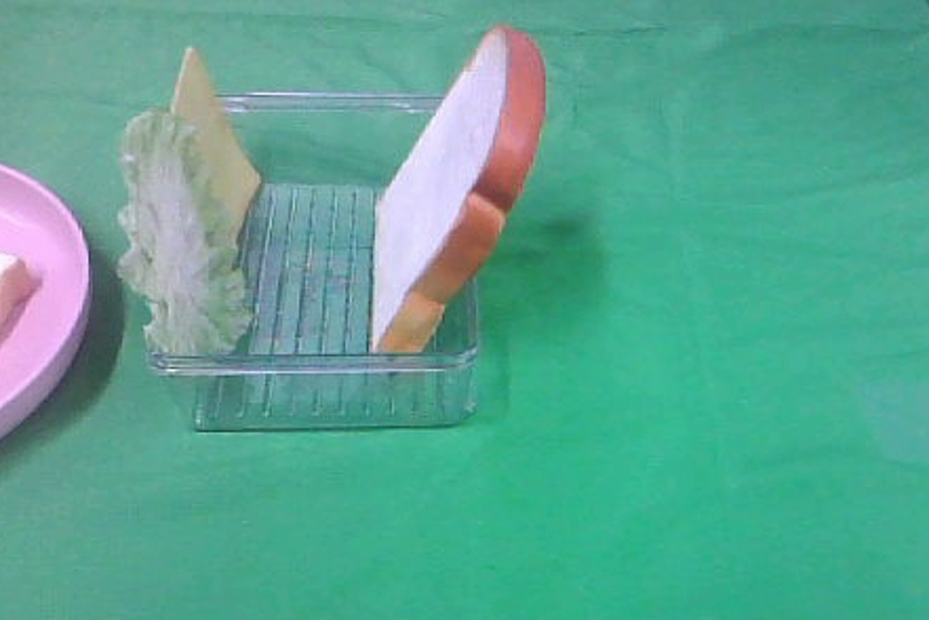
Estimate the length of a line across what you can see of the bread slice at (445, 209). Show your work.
Real span ≈ 13.9 cm
Edges: (371, 327), (540, 60)
Span in the image = sqrt((540 - 371)^2 + (327 - 60)^2) = 316 px
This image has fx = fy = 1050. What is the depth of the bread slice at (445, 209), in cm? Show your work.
Distance from the camera = focal length * real span / span in the image = 1050 * 13.9 / 316 = 46.2 cm
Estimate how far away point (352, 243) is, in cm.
53.4
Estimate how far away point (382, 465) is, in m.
0.446
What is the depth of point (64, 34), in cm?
65.2
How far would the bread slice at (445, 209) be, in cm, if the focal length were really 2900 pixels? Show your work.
Distance from the camera = focal length * real span / span in the image = 2900 * 13.9 / 316 = 127.6 cm
